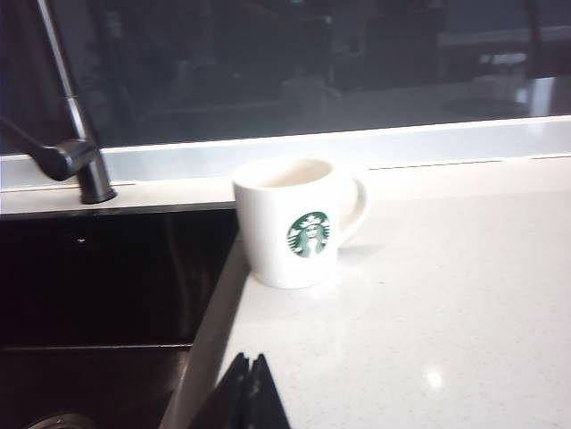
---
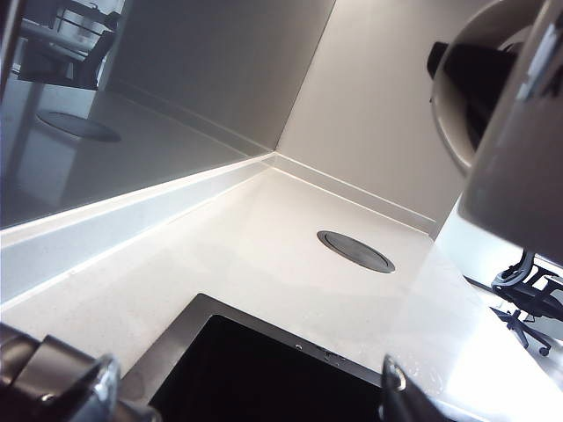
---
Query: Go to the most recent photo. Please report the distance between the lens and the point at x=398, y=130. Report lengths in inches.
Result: 47.8
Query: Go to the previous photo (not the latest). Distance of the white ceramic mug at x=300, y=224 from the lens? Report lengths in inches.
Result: 12.0
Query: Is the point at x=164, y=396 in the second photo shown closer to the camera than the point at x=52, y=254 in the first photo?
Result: yes
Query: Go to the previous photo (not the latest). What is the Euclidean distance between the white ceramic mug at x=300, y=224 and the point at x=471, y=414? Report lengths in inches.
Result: 6.3
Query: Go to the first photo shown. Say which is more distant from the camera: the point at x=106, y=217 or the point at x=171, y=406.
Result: point at x=106, y=217
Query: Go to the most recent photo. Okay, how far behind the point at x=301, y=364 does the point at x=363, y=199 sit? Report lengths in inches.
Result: 35.5
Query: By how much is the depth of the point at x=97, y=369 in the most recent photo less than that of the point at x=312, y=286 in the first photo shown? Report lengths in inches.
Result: 9.5
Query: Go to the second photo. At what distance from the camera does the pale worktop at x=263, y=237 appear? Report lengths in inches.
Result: 25.7
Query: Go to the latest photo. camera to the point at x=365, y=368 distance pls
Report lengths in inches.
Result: 15.2
